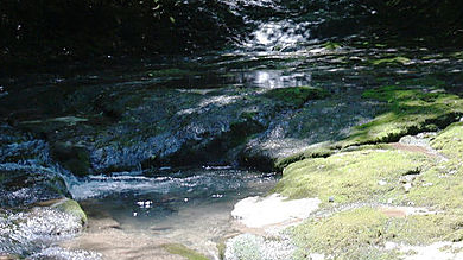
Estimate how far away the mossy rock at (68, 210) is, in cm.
517.6
